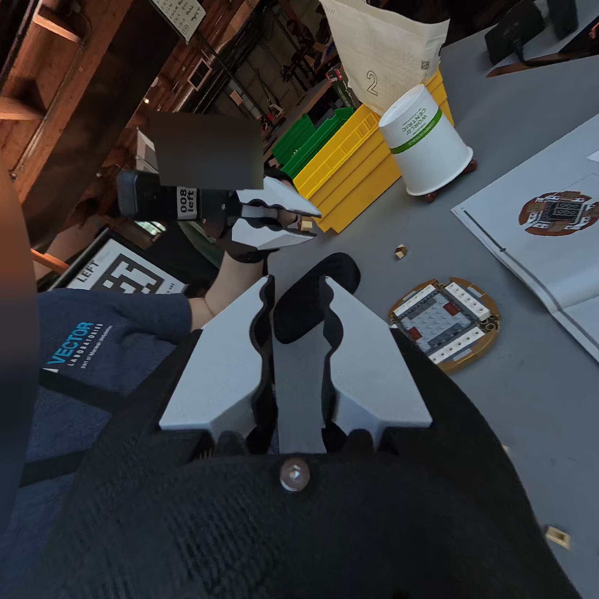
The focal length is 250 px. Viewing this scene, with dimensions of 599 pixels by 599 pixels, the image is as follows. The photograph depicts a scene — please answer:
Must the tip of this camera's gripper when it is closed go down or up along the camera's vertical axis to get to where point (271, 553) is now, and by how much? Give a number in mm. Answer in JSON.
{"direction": "down", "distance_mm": 54}

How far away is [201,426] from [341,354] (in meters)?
0.04

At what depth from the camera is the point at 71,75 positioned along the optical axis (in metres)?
3.63

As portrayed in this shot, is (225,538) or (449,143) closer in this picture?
(225,538)

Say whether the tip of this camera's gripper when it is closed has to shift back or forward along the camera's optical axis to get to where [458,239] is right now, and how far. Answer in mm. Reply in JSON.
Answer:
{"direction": "forward", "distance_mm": 148}

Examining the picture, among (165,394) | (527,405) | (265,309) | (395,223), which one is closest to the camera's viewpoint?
(165,394)

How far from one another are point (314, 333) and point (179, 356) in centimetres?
32.0

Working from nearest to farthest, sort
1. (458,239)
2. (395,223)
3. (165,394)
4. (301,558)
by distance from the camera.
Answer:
(301,558) < (165,394) < (458,239) < (395,223)

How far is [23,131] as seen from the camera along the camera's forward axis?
12.752 ft

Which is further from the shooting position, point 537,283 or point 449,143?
point 449,143

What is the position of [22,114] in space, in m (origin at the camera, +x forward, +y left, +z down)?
(3.429, 3.774, -2.531)

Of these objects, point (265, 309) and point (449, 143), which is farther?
point (449, 143)

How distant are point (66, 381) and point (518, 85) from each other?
721 mm

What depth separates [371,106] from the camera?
1.735 ft

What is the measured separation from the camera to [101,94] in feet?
12.64

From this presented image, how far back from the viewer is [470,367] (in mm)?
217

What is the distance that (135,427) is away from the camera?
0.06 m

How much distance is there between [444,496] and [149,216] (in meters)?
0.28

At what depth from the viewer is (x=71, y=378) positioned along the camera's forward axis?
27.6cm

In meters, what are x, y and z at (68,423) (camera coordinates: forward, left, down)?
(0.247, 0.227, 0.122)

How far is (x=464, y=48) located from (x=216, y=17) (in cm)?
664.6

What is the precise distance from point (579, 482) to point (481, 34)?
88.7cm

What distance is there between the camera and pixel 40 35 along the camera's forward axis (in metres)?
3.19

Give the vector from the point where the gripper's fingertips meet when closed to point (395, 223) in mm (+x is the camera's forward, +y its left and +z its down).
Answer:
(253, -157, -109)

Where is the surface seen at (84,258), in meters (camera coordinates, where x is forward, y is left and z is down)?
(0.738, 0.633, -0.120)

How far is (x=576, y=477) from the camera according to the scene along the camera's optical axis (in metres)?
0.15

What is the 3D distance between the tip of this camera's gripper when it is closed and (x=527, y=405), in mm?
187
